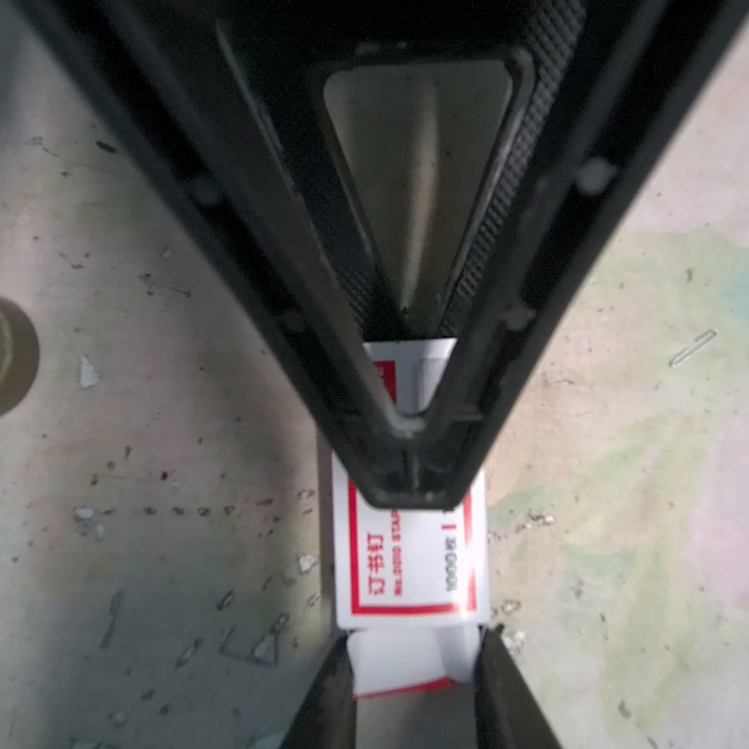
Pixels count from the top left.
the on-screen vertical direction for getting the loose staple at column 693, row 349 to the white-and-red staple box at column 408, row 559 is down
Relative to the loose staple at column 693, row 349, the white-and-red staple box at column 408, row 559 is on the left in the image.
